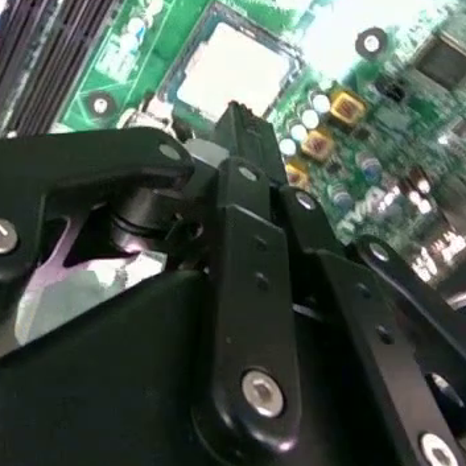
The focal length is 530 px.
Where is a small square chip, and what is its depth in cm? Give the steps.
Location: (446, 64)
Edge pixels: (432, 80), (457, 46)
Size in the image = sqrt((457 - 432)**2 + (80 - 46)**2) = 42 px
Actual size ~ 1.5 cm
Distance = focal length * actual size / size in the image = 530 * 1.5 / 42 = 18.9 cm
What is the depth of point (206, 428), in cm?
6.2
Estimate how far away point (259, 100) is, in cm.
20.2
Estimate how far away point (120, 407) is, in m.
0.062
